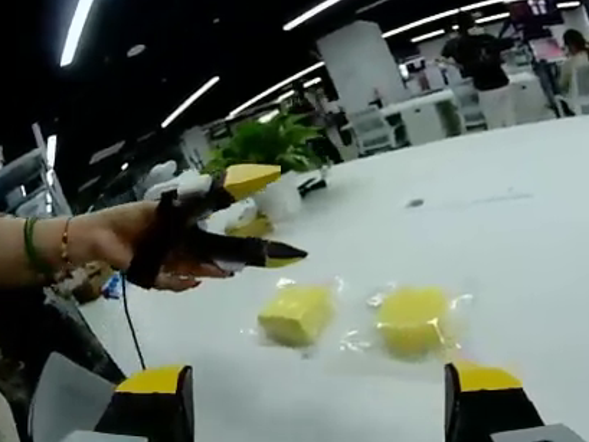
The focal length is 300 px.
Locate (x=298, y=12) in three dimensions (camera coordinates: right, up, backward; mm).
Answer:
(2, 3068, -3713)

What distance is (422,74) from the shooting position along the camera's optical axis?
478.0cm

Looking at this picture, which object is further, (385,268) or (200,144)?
(200,144)

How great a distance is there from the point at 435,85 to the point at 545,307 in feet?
18.58

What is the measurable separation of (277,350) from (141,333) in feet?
1.38

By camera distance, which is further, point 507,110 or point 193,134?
point 193,134

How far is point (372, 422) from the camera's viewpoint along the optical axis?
0.22 metres

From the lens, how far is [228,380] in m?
0.36

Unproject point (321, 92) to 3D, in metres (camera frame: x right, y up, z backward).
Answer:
(0.469, 2.356, -5.232)

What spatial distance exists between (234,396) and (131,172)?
5.86 metres

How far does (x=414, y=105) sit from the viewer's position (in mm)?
2861

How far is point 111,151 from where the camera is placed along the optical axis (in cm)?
498.2

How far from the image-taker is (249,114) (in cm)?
540.4

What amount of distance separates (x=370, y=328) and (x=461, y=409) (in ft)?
0.97

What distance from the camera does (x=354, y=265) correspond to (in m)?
0.50

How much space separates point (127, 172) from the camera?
16.919 ft

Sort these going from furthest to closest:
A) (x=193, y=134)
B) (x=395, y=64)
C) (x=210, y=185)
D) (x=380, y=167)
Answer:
(x=193, y=134), (x=395, y=64), (x=380, y=167), (x=210, y=185)

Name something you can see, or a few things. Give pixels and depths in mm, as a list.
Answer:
- square yellow block [293, 316]: 374 mm
- round yellow block [411, 320]: 276 mm
